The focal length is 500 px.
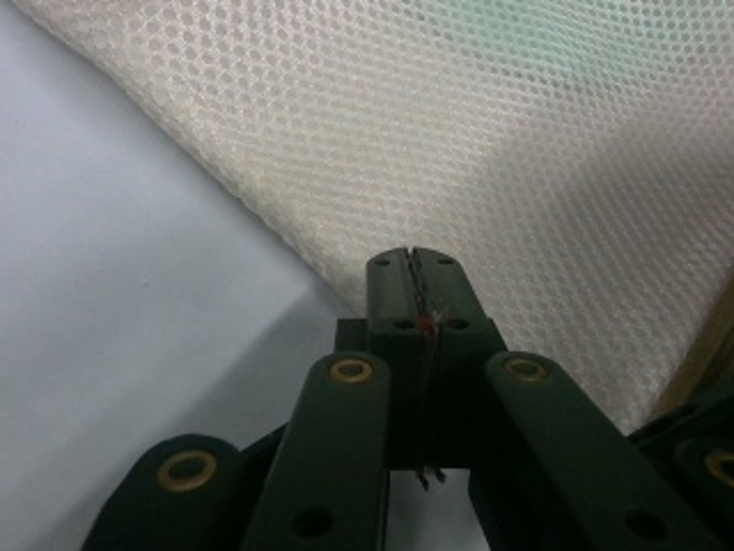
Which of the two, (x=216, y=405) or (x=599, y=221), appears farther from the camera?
(x=599, y=221)

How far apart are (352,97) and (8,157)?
0.086 metres

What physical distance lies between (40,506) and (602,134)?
0.172 m

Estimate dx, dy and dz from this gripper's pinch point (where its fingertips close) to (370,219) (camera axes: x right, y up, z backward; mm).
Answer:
(-8, 20, -12)

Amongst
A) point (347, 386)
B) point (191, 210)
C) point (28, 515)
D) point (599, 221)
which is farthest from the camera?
point (599, 221)

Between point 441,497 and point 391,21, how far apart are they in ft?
0.427

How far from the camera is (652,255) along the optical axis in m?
0.138

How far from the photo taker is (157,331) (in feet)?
0.350

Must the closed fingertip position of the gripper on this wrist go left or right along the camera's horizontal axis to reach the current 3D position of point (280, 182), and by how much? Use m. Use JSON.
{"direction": "left", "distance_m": 0.030}

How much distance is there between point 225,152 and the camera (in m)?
0.119

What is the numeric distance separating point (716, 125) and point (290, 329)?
0.506ft

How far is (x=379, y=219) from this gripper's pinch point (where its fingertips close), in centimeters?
2.5

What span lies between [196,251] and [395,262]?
5.1 centimetres

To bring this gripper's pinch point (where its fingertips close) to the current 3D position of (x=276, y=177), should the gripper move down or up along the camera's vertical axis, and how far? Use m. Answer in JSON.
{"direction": "up", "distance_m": 0.030}

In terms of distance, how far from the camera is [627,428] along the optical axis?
0.105 meters

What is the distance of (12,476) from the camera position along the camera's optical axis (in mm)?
91

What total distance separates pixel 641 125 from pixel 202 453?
16.3 centimetres

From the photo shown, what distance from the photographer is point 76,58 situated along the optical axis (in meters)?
0.127

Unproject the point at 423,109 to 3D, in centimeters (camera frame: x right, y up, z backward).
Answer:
(1.6, 4.8, -14.2)

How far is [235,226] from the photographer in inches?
4.70

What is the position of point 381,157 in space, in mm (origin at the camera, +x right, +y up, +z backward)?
(4, 32, -133)

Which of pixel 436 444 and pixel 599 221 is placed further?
pixel 599 221

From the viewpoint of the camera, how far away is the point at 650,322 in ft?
0.420

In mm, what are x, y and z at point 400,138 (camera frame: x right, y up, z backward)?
(9, 38, -137)

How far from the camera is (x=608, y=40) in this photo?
16.4 cm

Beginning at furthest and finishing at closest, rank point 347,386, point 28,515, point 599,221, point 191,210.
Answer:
1. point 599,221
2. point 191,210
3. point 28,515
4. point 347,386

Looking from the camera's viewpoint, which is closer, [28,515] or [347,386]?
[347,386]
